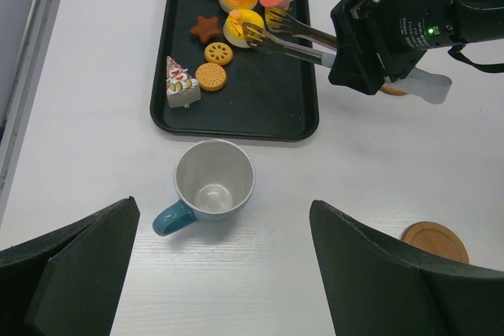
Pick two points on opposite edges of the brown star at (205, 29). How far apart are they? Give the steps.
True size ≈ 5.1 cm
Edge pixels: (190, 29), (221, 31)
Apparent size = √((221 - 190)² + (31 - 29)²) = 31 px
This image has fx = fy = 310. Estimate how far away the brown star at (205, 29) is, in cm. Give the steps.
Depth = focal length · true size / apparent size = 310 · 5.1 / 31 = 51.0 cm
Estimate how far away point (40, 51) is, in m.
0.474
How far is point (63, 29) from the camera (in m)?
0.479
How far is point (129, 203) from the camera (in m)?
0.138
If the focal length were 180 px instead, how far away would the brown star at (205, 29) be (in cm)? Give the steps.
Depth = focal length · true size / apparent size = 180 · 5.1 / 31 = 29.6 cm
